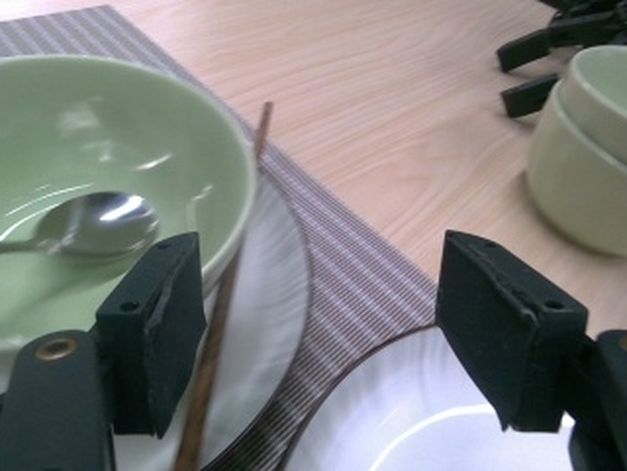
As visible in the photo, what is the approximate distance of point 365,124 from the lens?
11.99 inches

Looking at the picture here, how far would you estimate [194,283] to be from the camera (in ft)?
0.293

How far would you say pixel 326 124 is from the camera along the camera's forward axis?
0.294 m

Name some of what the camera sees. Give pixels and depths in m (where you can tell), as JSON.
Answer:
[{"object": "large white plate", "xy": [385, 434], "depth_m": 0.152}, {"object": "small white plate", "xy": [277, 285], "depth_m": 0.177}, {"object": "green bowl", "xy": [12, 165], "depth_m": 0.160}, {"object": "spoon", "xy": [95, 220], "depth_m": 0.164}, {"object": "wooden chopstick", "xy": [212, 340]}]

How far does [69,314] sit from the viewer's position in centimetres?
15.7

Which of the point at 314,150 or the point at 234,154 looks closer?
the point at 234,154

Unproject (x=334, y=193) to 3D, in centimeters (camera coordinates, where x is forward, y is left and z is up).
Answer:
(25.2, -1.1, 2.5)

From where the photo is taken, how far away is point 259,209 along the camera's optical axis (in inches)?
7.76

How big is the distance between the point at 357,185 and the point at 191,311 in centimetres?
18.9

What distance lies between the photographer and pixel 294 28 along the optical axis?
1.238ft

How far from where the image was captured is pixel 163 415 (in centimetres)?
7.2

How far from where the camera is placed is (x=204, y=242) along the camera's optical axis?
170 mm

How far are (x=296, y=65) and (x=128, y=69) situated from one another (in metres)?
0.196

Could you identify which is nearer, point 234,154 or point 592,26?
point 234,154

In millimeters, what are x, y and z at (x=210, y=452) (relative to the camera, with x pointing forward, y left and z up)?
(127, 32, -66)

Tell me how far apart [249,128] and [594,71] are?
213 millimetres

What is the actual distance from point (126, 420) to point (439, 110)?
0.325m

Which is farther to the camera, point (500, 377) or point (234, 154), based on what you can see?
point (234, 154)
